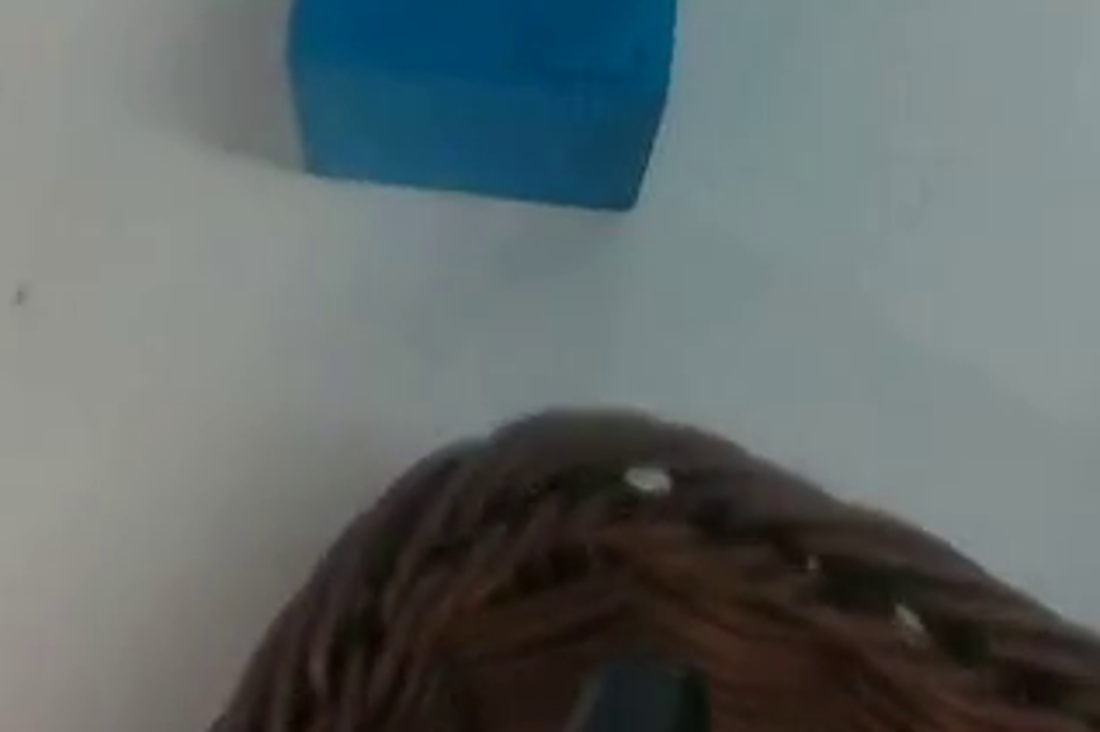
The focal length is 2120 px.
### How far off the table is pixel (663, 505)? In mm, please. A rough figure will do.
66

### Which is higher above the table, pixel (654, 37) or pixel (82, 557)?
pixel (654, 37)

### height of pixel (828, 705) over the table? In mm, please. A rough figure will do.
60

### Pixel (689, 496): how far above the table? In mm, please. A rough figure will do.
65

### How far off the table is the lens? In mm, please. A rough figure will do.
301

